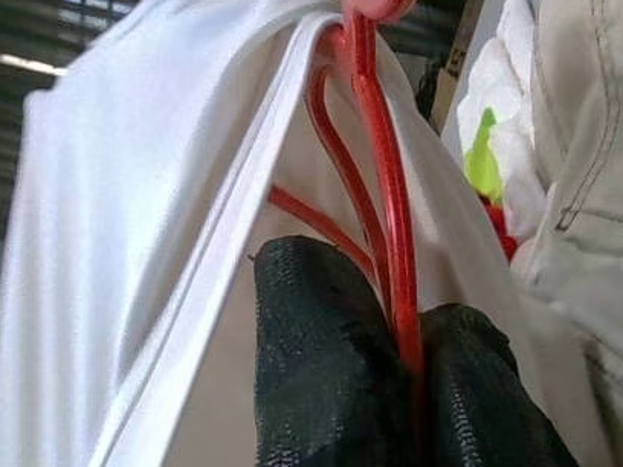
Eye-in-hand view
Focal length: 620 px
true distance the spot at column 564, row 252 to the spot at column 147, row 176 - 0.155 meters
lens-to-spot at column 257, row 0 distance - 0.140 meters
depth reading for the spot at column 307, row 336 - 0.071 meters
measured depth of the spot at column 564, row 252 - 0.222 meters
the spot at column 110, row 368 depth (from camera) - 0.128 meters
